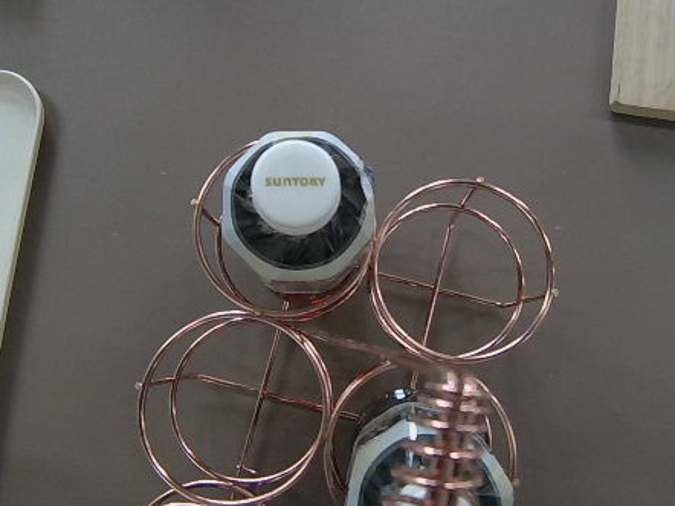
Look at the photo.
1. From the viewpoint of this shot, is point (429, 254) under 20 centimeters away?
no
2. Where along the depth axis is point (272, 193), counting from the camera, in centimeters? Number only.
25.3
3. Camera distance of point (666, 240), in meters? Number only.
0.446
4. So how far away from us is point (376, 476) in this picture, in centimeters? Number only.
28.5
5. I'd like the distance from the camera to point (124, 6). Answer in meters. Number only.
0.494
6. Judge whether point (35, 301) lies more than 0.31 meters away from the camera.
yes
